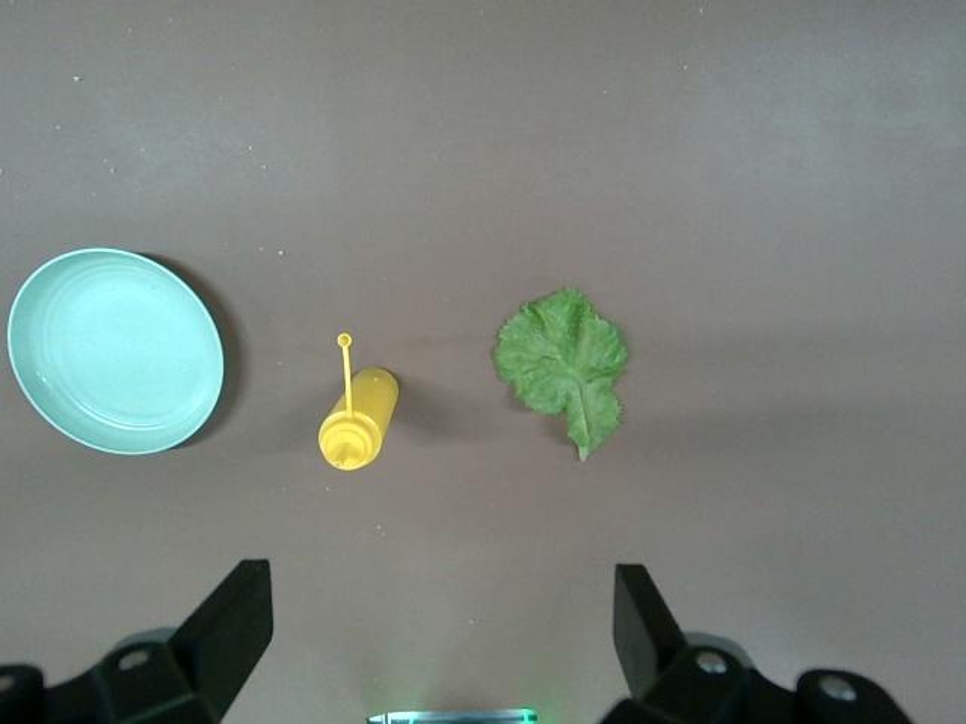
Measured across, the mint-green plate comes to 20 cm.
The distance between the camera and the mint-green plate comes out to 56 cm.
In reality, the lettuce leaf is 14 cm wide.
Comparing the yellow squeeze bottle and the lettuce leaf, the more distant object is the lettuce leaf.
